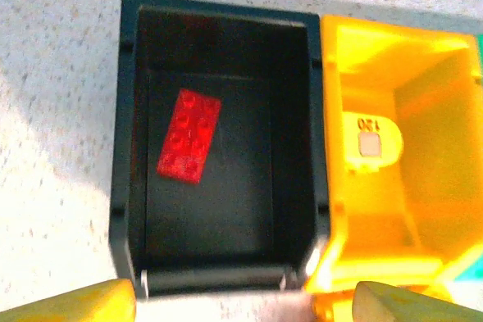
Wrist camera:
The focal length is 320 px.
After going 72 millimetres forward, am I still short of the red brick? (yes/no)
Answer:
yes
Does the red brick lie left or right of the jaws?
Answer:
left
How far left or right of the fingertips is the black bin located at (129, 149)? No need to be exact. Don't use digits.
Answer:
left: sixty millimetres
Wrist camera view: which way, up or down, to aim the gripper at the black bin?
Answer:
up
